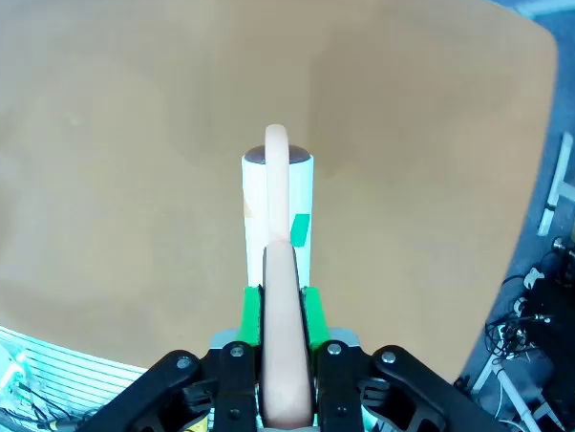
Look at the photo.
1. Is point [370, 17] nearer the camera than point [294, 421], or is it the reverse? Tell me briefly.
Looks like point [294, 421].
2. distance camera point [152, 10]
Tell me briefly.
Depth: 32.5 centimeters.
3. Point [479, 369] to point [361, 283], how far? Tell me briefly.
My estimate is 166.0 centimeters.
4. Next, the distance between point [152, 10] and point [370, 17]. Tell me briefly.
About 24.3 centimeters.
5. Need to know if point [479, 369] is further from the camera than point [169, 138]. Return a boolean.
True
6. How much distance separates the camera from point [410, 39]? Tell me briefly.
33.2 centimeters from the camera.
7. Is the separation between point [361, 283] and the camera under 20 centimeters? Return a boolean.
False
